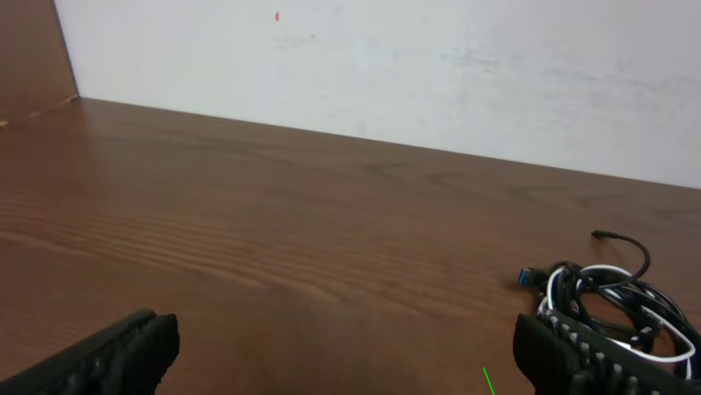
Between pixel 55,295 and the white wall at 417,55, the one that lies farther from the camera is the white wall at 417,55.
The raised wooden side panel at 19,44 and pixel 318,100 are 43.8 cm apart.
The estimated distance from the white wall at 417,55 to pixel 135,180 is 40.8 cm.
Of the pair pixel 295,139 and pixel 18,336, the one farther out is pixel 295,139.
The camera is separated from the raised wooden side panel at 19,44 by 54.4 cm.
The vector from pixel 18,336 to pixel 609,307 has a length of 48.0 cm.
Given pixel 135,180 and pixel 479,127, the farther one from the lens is pixel 479,127.
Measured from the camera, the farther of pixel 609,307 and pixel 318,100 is pixel 318,100.
